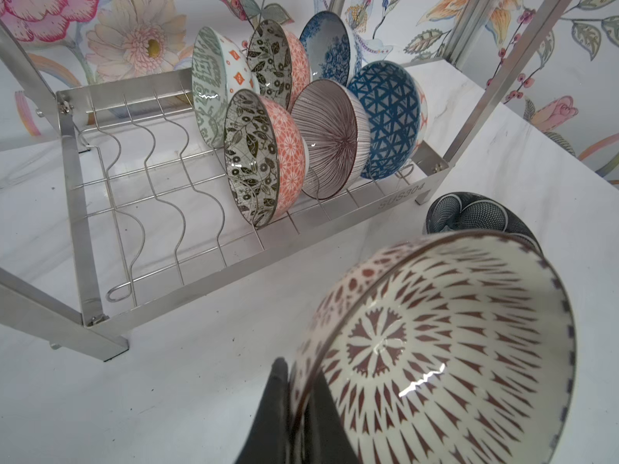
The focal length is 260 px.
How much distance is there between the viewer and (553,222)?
0.376m

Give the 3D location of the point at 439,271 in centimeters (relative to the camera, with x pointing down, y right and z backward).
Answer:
(1.7, 6.0, -12.5)

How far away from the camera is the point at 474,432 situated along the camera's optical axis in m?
0.117

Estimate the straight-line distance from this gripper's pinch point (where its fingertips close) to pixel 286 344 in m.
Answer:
0.159

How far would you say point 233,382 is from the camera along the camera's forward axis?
0.225 meters

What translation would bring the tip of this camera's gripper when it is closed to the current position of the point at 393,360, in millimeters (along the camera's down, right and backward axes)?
(12, 47, -39)

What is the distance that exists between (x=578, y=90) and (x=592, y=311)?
1.323 ft

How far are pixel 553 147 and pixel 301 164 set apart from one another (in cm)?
49.8

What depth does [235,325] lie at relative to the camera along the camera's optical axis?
9.76 inches

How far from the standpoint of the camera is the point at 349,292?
0.252 ft

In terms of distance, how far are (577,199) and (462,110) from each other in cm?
22.0

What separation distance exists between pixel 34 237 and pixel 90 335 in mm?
173

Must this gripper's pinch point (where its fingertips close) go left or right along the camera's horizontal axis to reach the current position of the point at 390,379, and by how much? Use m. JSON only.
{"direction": "right", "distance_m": 0.045}

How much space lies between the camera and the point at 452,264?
120 millimetres

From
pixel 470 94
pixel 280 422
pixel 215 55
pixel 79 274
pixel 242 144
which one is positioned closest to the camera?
pixel 280 422

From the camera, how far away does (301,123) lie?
30.4 centimetres

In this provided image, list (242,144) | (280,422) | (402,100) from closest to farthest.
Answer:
(280,422)
(402,100)
(242,144)

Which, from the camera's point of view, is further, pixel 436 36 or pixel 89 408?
pixel 436 36

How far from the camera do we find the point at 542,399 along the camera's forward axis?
0.354ft

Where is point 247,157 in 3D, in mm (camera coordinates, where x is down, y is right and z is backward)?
(-79, -71, -292)

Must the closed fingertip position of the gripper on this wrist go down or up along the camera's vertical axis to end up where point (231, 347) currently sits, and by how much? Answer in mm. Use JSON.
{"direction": "down", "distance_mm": 50}

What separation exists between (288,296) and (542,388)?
19.8cm

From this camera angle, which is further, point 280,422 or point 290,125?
point 290,125

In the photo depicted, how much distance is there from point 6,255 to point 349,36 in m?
0.428

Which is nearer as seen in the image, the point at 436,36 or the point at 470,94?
the point at 470,94

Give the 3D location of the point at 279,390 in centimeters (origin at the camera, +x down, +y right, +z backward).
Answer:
(4.3, -0.9, -7.7)

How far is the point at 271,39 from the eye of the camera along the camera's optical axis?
1.068ft
